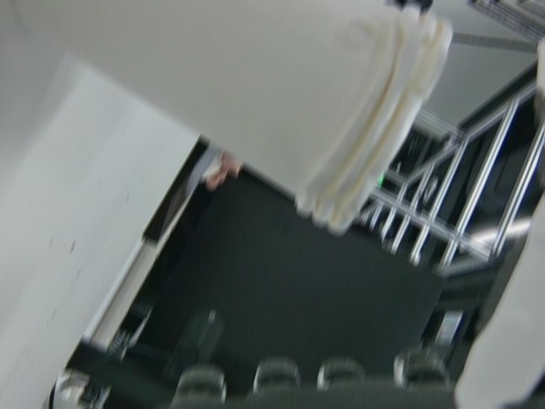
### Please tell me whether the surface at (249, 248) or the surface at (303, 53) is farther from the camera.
surface at (249, 248)

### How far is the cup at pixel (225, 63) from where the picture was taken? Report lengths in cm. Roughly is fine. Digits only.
15

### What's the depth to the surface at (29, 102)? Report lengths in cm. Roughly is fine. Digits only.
20

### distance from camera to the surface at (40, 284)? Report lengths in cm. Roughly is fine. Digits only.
30

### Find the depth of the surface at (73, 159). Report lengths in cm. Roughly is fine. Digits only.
26

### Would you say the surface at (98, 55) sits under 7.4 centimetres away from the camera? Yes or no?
no

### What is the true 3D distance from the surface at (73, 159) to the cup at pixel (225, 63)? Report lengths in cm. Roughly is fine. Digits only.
14

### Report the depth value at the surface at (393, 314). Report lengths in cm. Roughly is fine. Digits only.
66

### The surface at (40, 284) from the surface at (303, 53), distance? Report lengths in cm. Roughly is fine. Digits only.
23

